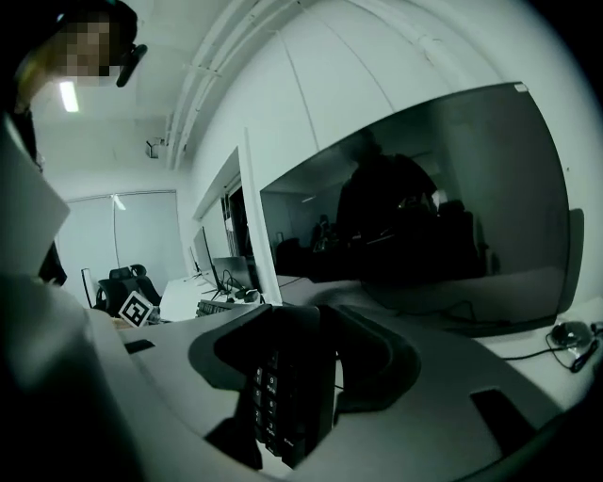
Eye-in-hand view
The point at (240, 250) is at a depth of 159 cm.
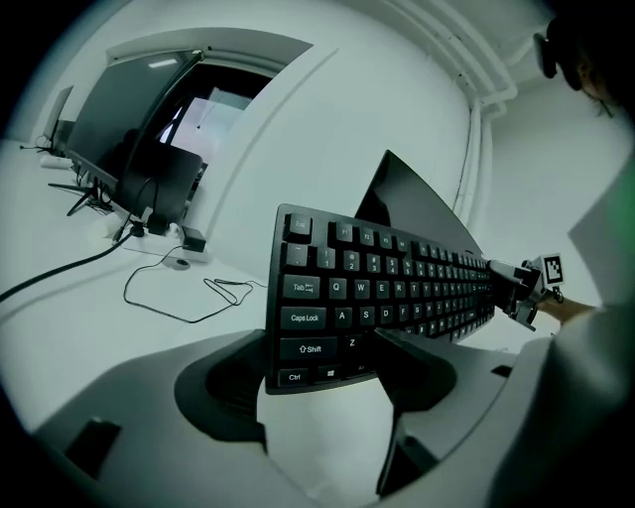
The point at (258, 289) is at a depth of 37 cm.
